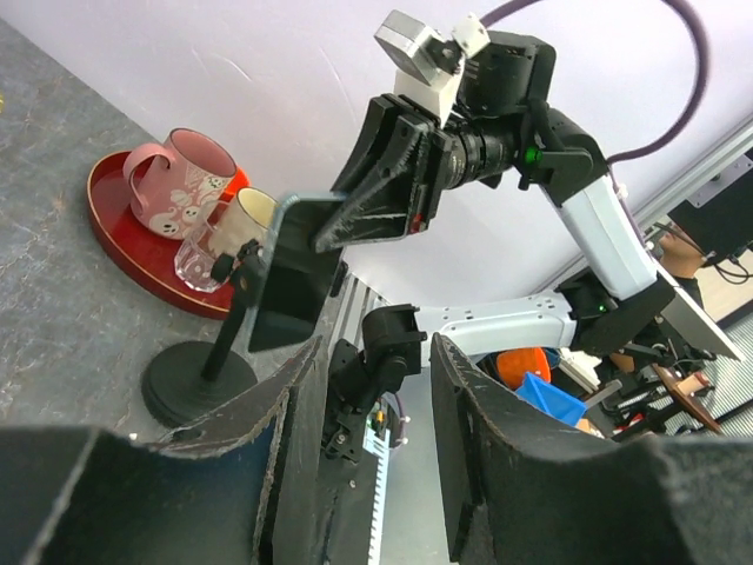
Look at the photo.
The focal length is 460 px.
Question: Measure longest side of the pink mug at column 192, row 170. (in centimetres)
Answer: 12.9 cm, roughly.

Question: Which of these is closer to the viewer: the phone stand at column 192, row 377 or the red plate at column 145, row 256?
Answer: Should be the phone stand.

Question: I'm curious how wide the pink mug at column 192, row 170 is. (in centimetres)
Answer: It measures about 9.2 cm.

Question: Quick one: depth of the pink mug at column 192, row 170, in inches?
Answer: 21.0 in or so.

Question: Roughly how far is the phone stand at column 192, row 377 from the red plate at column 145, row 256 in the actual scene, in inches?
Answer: approx 7.1 in

